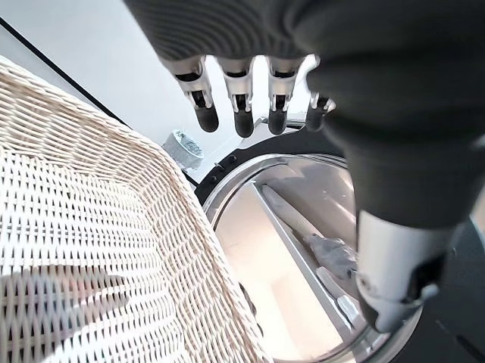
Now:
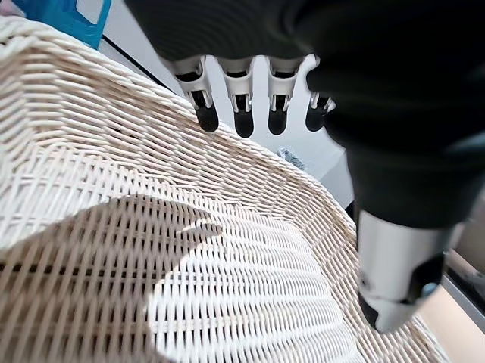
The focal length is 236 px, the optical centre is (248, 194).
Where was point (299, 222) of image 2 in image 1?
[136, 186]
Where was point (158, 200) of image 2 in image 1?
out of view
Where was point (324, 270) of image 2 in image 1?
[154, 228]
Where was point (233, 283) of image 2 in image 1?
out of view
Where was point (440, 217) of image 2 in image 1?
on the gripper
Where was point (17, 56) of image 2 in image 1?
out of view
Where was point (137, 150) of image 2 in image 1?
out of view
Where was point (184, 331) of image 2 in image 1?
out of view
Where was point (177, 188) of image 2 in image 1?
out of view
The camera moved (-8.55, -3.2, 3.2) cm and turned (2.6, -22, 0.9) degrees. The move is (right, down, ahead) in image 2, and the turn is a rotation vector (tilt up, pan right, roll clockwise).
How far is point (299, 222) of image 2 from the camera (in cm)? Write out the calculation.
In image 1: (136, 186)
Lens distortion: small
With the camera's turn undone = (136, 186) rotated by (-2.6, 22, -0.9) degrees = (234, 198)
Disparity in x = 234 − 299 = -65 px
Pixels from centre = 234 − 248 = -14 px
Depth = (focal length × move right − pixels from centre × move ahead) / disparity = (236 × (-8.55) − (-14) × 3.2) / (-65) = (-2017.8 − (-44.8)) / (-65) = -1973 / (-65) = 30.4 cm
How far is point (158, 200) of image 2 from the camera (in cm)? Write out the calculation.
In image 1: out of view, so can't triangulate
Estimated depth ≈ 18.2 cm
